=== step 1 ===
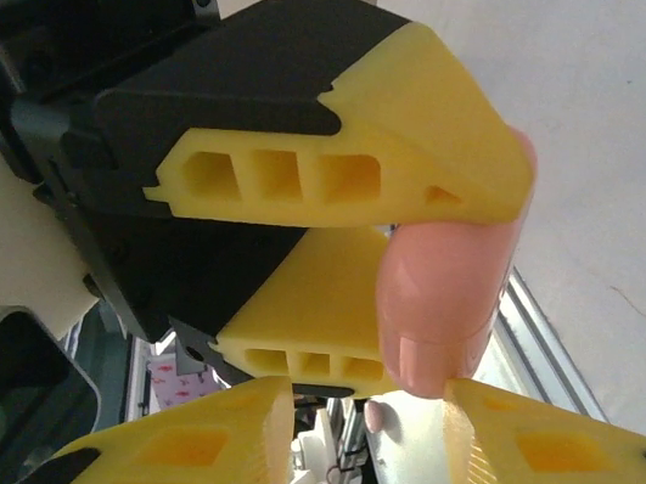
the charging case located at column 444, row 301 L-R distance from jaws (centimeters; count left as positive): -1.2
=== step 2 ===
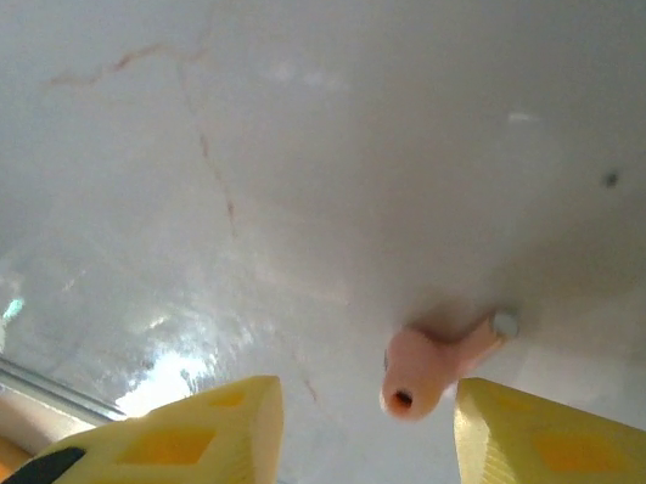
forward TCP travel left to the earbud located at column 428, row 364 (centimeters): 0.7
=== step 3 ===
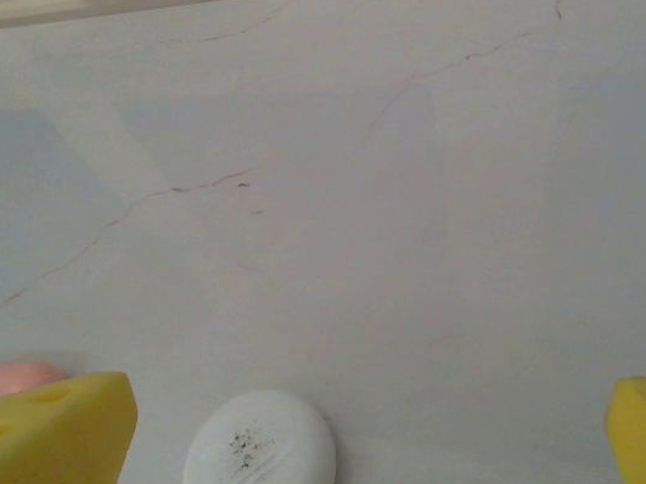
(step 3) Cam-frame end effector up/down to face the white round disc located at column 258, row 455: down
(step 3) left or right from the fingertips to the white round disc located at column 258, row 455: left
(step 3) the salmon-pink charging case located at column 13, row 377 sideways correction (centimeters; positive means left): 14.7
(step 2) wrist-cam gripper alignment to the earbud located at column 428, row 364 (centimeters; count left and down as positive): (-1.2, -0.3)
